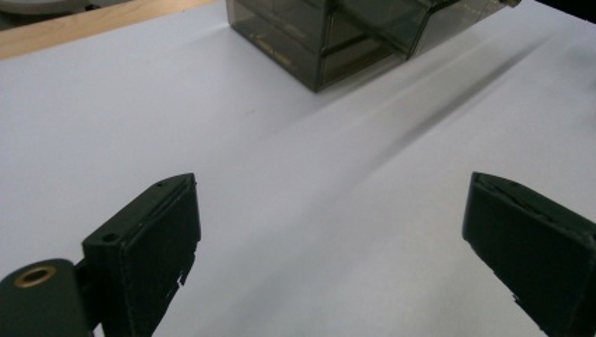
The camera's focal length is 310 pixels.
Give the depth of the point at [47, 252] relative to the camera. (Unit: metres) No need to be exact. 0.16 metres.
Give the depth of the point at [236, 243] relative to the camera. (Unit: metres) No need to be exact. 0.17 metres.
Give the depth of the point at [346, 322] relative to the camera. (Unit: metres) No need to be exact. 0.15 metres.
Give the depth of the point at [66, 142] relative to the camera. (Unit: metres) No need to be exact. 0.21 metres.
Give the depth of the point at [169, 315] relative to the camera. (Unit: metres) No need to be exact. 0.15 metres.
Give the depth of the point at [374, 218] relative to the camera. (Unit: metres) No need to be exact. 0.19 metres.
